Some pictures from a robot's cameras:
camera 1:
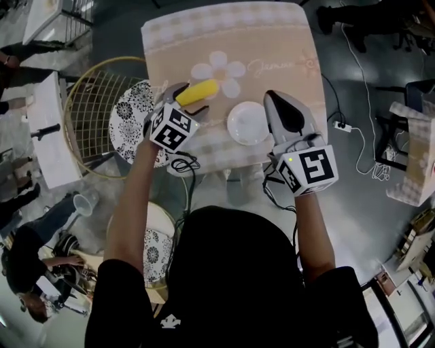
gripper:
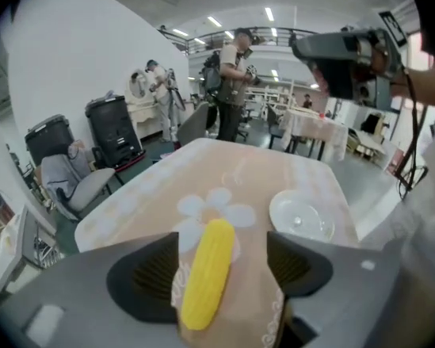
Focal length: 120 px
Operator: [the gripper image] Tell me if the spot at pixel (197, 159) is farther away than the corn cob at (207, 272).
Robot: yes
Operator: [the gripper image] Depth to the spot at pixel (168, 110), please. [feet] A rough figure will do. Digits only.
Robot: 7
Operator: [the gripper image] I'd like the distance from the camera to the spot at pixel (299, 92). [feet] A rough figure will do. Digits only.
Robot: 13
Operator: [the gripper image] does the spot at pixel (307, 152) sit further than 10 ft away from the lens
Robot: no
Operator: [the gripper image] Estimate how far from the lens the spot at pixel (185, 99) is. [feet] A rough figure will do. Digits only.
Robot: 10
